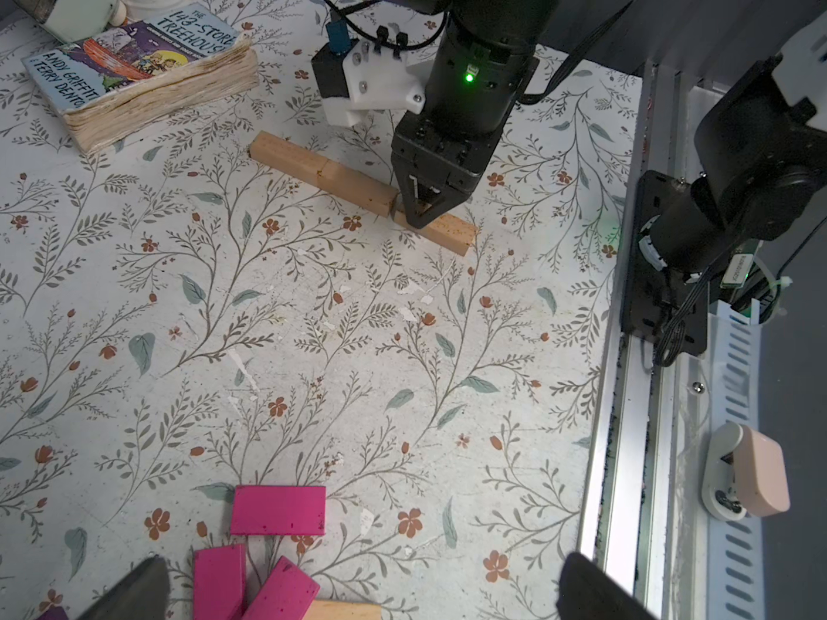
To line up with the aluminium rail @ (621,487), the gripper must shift right.
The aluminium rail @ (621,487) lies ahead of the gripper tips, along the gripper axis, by 158 mm.
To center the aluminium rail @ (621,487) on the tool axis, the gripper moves 195 mm right and 131 mm down.
